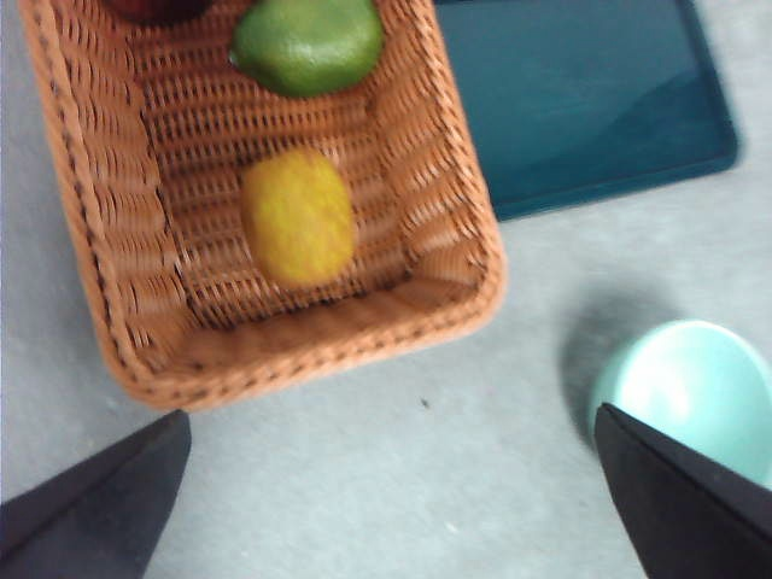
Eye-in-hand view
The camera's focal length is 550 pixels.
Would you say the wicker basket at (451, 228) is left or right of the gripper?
right
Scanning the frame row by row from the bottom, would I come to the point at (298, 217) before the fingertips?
no
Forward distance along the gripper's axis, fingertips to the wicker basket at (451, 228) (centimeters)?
18.5 cm
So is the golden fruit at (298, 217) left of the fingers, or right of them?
left
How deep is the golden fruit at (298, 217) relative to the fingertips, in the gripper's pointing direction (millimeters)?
158 mm
